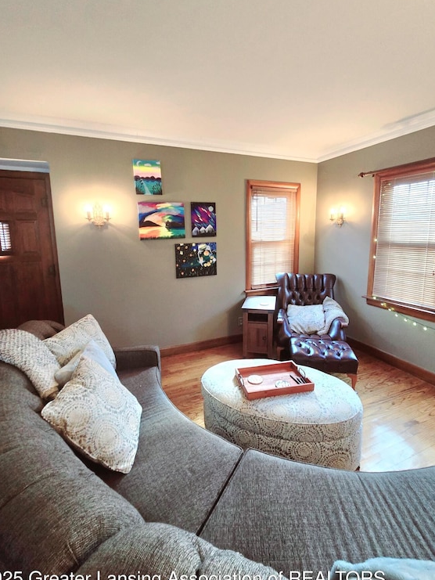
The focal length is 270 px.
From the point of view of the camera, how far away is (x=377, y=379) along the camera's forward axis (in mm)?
2815

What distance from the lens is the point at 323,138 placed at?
10.3 ft

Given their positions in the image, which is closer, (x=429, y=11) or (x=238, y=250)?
(x=429, y=11)

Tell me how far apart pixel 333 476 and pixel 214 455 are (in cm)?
52

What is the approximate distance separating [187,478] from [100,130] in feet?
10.2

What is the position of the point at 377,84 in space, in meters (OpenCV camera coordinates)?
(1.22, -1.57, 1.90)

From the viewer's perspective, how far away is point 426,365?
9.03 ft

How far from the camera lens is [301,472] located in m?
1.17

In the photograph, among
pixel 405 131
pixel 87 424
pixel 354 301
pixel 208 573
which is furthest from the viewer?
pixel 354 301

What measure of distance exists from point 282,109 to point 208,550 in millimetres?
2910

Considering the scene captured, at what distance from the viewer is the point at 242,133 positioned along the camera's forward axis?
3.01 m

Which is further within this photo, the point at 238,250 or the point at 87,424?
the point at 238,250

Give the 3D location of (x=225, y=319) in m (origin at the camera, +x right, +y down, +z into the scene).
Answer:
(0.13, 0.40, 3.78)

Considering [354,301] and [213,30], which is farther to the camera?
[354,301]

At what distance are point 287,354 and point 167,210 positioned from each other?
2147mm

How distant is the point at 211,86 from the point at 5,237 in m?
2.65

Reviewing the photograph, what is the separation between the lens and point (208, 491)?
111 cm

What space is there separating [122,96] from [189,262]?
181 cm

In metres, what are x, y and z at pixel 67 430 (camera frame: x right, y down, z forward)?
(-0.58, 0.54, 1.12)

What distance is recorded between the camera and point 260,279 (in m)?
3.92

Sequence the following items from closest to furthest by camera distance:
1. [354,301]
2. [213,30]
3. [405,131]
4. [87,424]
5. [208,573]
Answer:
[208,573]
[87,424]
[213,30]
[405,131]
[354,301]

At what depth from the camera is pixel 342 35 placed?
1429 mm

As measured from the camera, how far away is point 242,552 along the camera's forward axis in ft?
2.97
